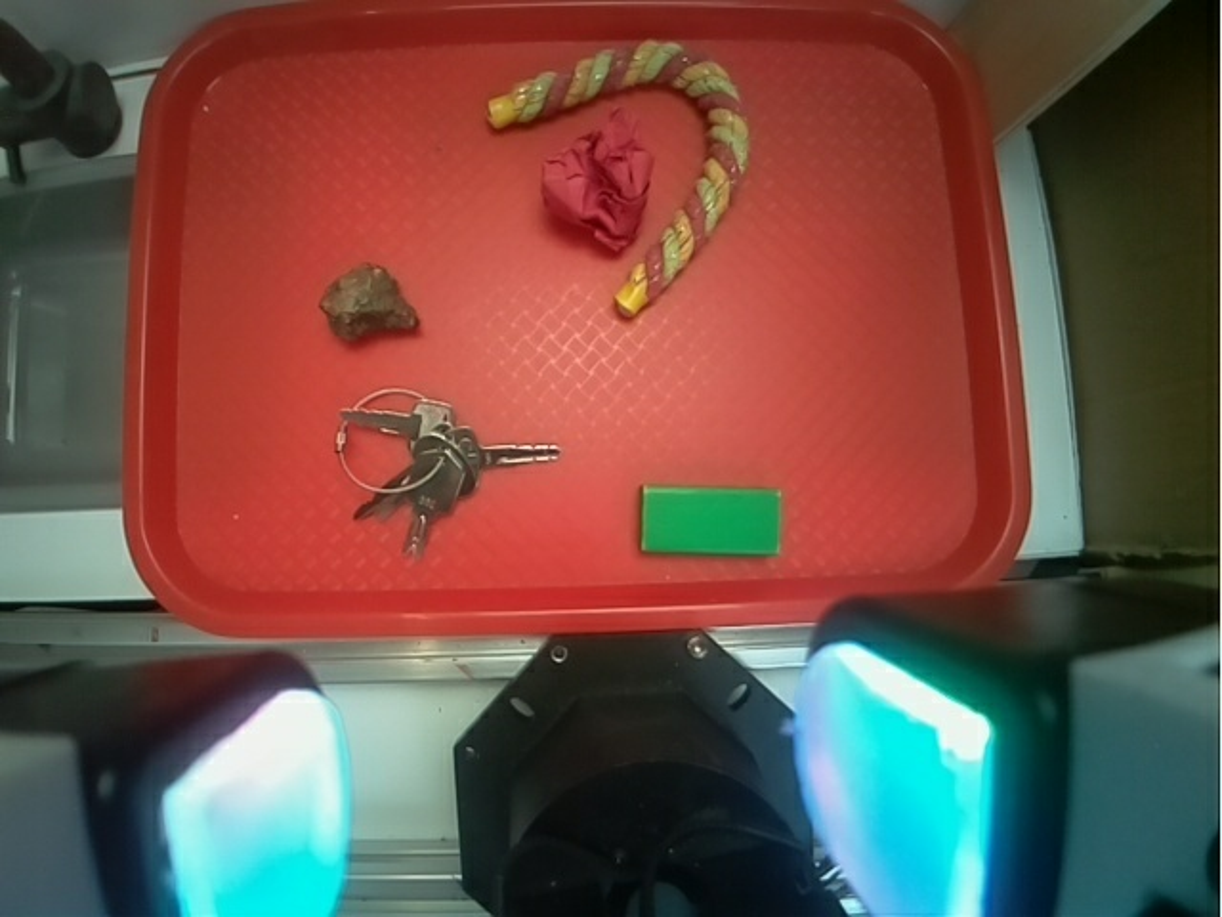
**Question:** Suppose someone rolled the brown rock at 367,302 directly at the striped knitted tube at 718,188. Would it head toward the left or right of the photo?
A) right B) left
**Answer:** A) right

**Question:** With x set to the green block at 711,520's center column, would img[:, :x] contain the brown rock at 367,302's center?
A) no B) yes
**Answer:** B) yes

